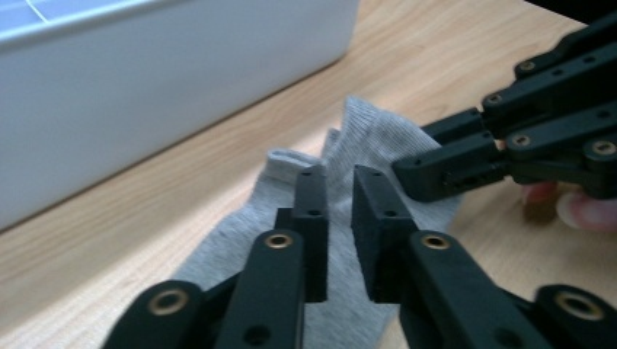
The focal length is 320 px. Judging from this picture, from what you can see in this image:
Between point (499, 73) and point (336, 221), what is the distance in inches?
8.05

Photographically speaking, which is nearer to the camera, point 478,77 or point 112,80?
point 112,80

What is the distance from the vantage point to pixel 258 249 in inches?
2.63

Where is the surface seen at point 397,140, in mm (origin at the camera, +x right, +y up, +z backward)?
(38, 15, -136)

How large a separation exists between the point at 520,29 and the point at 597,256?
9.20 inches

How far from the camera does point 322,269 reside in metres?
0.078

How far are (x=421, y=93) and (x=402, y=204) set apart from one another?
0.167m

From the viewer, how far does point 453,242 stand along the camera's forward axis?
0.226ft

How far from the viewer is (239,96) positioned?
0.186 metres

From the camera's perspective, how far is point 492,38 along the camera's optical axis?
0.281 meters

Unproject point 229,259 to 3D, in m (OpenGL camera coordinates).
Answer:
(-0.030, -0.032, -0.120)

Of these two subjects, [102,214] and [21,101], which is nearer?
[21,101]

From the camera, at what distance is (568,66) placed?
121 millimetres

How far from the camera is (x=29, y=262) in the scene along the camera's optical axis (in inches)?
5.22

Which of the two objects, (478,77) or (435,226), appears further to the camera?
(478,77)

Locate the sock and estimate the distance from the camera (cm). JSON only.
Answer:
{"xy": [379, 137], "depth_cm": 13.8}

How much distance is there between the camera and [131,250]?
0.455 feet

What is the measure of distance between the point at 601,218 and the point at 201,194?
0.172 meters
